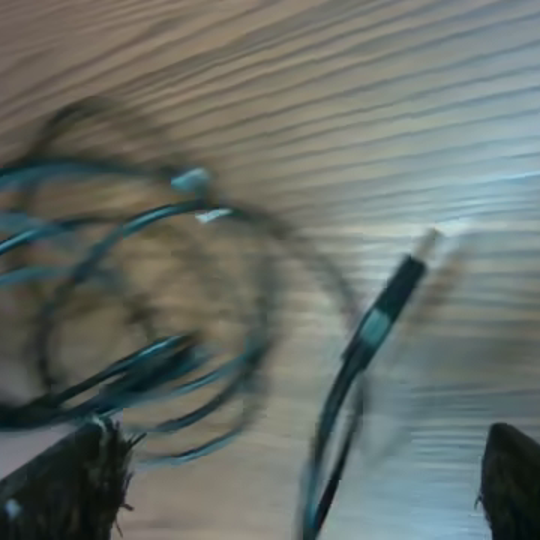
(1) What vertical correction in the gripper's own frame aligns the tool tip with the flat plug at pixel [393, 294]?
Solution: The TCP, moving up or down in gripper coordinates to center on the flat plug at pixel [393, 294], needs to go 35 millimetres down.
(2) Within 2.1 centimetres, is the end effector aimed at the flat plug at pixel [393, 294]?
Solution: No.
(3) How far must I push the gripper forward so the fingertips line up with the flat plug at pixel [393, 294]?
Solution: The flat plug at pixel [393, 294] is 131 millimetres ahead.
